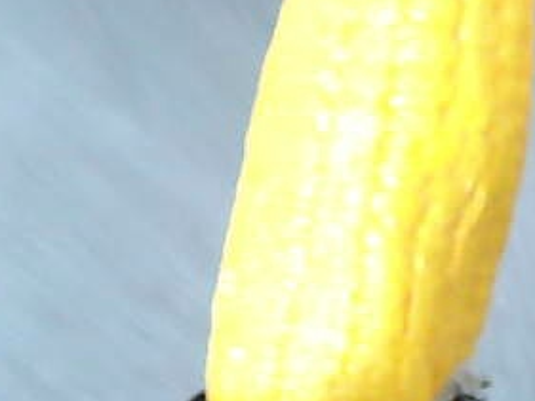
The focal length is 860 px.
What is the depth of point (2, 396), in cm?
32.1
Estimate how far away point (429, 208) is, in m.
0.10
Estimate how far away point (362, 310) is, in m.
0.10
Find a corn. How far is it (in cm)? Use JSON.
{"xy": [368, 215], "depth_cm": 10.4}
